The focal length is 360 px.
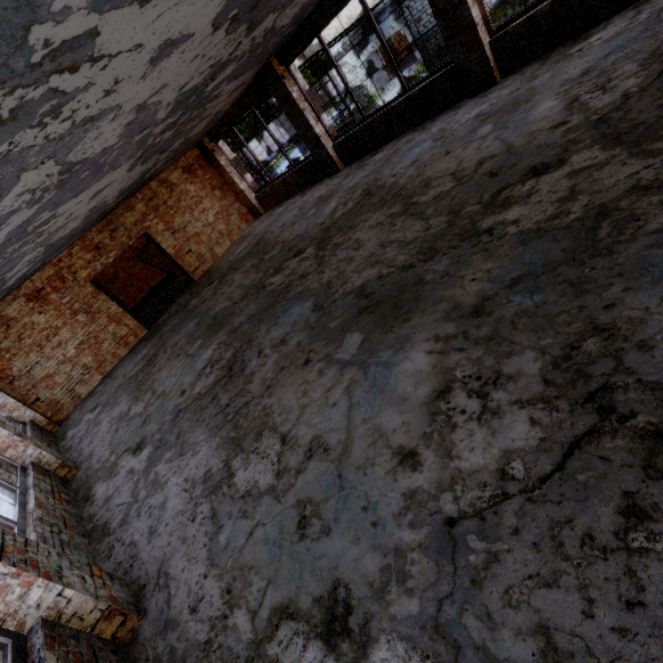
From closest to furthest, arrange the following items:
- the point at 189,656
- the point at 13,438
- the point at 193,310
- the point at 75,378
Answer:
the point at 189,656 < the point at 13,438 < the point at 193,310 < the point at 75,378

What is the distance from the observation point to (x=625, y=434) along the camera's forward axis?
5.96ft

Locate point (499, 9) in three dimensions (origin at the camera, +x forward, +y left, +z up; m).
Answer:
(19.73, -8.76, 16.83)

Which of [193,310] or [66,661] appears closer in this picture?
[66,661]

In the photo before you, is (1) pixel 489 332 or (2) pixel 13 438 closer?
(1) pixel 489 332

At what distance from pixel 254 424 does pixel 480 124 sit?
6020 millimetres

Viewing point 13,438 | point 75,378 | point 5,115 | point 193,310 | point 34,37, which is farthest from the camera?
point 75,378

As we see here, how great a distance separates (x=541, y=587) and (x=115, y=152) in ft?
23.2

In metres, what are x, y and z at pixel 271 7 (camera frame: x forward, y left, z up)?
(5.48, 0.90, 4.80)

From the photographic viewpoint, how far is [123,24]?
2777 millimetres

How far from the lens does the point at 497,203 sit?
4.10 m

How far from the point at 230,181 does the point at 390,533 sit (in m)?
13.9

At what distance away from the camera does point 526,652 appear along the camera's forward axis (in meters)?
1.47

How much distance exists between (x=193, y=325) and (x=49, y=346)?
194 inches

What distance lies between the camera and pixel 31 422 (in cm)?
901

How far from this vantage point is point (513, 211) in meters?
3.80

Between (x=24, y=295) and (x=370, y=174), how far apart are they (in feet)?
32.0

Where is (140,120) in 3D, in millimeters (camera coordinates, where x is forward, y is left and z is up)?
(5223, 2757, 3039)

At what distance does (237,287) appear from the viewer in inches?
336

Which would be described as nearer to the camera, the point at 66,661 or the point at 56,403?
the point at 66,661

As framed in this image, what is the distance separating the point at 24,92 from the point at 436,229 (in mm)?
4006

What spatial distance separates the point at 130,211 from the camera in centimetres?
1156

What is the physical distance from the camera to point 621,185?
311 cm
